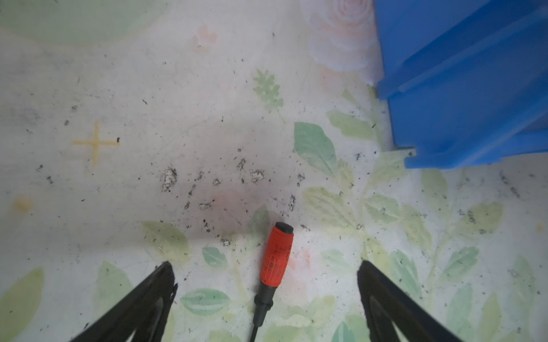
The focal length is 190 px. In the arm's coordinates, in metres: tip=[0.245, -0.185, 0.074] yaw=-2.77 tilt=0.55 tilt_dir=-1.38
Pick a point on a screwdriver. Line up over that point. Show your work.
Screwdriver: at (280, 240)
Where the gripper would land: (257, 237)
Error right in the image ≈ 0.016 m
Error up in the image ≈ 0.002 m
Image right, in the arm's axes = (cos(yaw), sin(yaw)) = (cos(-2.77), sin(-2.77)) = (-0.932, -0.363)
Image up, in the arm's axes = (-sin(yaw), cos(yaw)) = (0.363, -0.932)
Move = error right * image right + error up * image up = 0.016 * (-0.932, -0.363) + 0.002 * (0.363, -0.932) = (-0.014, -0.008) m
New position = tip + move = (0.245, -0.185) + (-0.014, -0.008) = (0.231, -0.193) m
Distance to move = sqrt((-0.014)^2 + (-0.008)^2) = 0.016 m
Lined up before moving (within 0.02 m)? 0.016 < 0.02, so yes
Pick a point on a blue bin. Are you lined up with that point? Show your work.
Blue bin: at (463, 87)
Where the gripper would land: (257, 237)
Error right in the image ≈ 0.112 m
Error up in the image ≈ 0.093 m
Image right, in the arm's axes = (cos(yaw), sin(yaw)) = (cos(-2.77), sin(-2.77)) = (-0.932, -0.363)
Image up, in the arm's axes = (-sin(yaw), cos(yaw)) = (0.363, -0.932)
Move = error right * image right + error up * image up = 0.112 * (-0.932, -0.363) + 0.093 * (0.363, -0.932) = (-0.071, -0.127) m
New position = tip + move = (0.245, -0.185) + (-0.071, -0.127) = (0.174, -0.312) m
Distance to move = sqrt((-0.071)^2 + (-0.127)^2) = 0.145 m
Lined up (within 0.02 m)? 0.145 >= 0.02, so no
